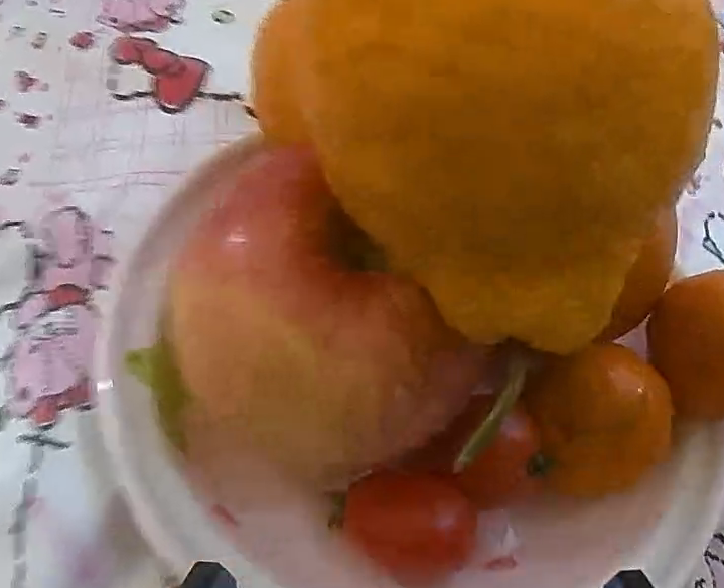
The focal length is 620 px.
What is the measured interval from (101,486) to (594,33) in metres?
0.155

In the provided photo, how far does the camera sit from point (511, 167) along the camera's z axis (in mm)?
93

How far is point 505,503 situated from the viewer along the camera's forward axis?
0.158 metres

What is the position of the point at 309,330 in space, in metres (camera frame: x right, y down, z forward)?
(-0.010, 0.007, 0.123)

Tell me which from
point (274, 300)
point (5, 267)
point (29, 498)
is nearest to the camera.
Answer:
point (274, 300)

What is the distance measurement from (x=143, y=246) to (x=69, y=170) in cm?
6.5

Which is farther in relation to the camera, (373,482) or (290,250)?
(373,482)

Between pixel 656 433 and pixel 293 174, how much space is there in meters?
0.119

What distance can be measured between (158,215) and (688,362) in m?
0.166

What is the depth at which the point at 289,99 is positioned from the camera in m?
0.169

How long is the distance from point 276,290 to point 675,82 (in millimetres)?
84

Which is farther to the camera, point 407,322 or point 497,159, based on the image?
point 407,322

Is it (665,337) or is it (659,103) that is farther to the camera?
(665,337)

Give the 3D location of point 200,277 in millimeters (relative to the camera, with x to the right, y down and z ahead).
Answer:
(-35, -4, 133)

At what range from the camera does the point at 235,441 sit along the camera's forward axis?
167 millimetres

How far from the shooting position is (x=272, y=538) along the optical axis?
15.3 centimetres

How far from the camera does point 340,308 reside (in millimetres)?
125

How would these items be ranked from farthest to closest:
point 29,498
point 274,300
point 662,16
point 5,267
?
point 5,267 → point 29,498 → point 274,300 → point 662,16

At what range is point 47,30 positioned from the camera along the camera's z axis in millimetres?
257

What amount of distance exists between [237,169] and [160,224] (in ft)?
0.109

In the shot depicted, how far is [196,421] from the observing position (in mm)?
167

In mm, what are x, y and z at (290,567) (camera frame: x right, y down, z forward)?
(-19, 69, 147)

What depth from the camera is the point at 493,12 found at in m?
0.083
